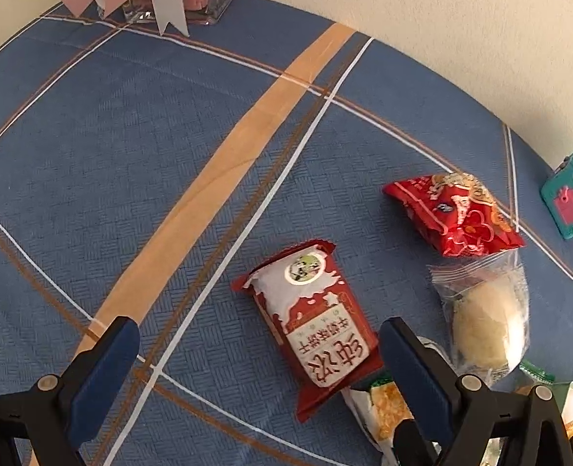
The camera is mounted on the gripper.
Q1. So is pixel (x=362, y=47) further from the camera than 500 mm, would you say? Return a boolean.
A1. false

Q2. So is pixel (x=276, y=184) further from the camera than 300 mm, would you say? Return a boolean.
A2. false

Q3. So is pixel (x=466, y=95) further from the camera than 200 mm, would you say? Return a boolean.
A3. true

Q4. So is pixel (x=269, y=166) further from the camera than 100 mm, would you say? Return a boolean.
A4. true

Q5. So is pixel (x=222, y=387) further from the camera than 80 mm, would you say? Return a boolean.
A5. true

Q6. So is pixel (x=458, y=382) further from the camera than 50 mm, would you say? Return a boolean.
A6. true

